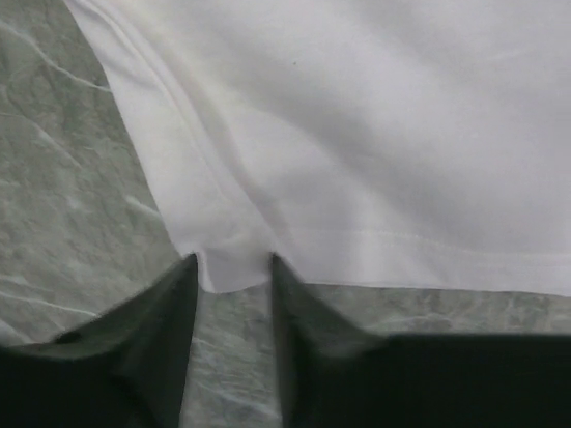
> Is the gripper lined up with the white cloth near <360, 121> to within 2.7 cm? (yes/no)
no
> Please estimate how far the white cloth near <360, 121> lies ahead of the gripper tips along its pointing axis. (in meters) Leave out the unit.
0.034
